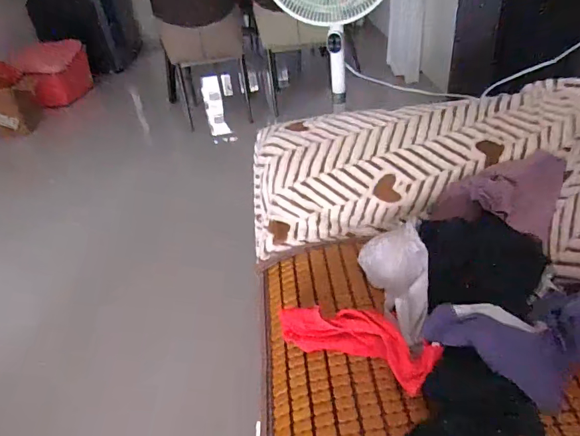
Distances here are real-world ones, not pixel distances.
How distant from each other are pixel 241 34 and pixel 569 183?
2.248 m

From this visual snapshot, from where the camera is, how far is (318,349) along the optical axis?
69.7cm

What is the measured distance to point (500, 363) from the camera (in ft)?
1.921

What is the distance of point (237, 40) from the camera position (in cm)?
260.9

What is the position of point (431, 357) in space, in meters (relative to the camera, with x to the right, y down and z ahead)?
(0.194, 0.190, 0.574)

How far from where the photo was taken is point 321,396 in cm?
63.1

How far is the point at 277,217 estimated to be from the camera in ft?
3.134

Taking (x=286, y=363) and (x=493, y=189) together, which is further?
(x=493, y=189)

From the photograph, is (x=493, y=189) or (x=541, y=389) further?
(x=493, y=189)

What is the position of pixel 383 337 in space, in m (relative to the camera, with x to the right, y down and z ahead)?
(0.146, 0.187, 0.659)

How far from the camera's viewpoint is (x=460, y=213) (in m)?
0.899

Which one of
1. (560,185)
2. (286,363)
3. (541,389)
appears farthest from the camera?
(560,185)

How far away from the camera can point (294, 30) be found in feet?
8.344

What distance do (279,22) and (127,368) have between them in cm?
209.7

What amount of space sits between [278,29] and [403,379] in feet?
7.907

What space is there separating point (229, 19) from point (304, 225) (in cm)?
203.9

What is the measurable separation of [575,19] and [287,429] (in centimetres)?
149.5

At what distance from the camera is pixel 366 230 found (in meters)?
0.949

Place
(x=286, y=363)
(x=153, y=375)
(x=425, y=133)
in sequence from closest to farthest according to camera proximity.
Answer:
(x=286, y=363), (x=425, y=133), (x=153, y=375)

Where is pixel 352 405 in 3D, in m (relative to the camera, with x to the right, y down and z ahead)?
(0.092, 0.273, 0.613)

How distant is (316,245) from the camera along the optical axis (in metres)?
0.930

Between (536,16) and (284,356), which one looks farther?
(536,16)

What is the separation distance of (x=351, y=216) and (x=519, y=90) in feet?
1.706
